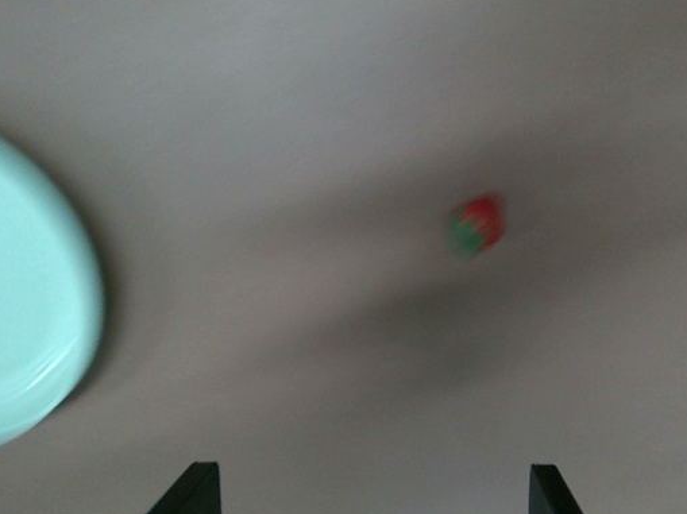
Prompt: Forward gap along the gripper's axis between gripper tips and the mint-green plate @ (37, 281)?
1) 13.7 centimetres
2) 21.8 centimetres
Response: 1) 13.7 centimetres

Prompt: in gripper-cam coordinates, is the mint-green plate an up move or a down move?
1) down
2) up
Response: 2) up

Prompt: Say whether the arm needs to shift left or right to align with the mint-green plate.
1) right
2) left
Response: 2) left

